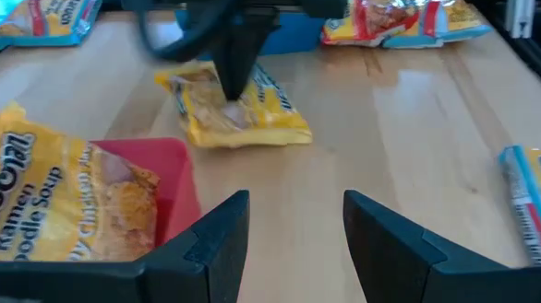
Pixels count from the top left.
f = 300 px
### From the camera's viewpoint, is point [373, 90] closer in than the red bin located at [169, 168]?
No.

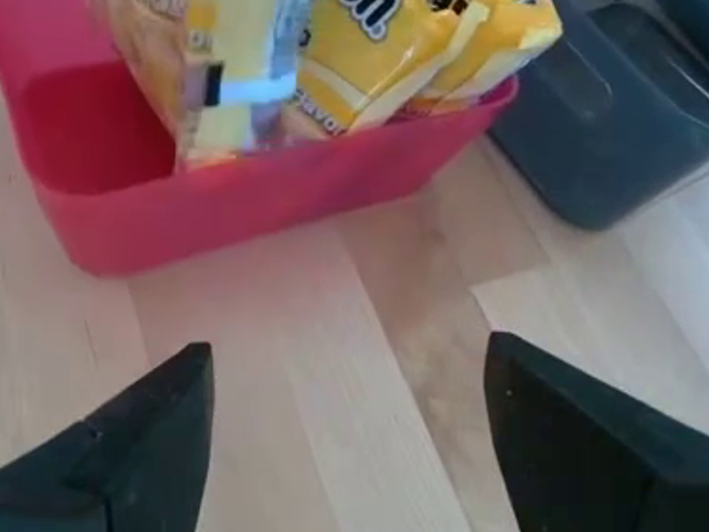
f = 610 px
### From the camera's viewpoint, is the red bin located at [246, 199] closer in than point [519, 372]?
No.

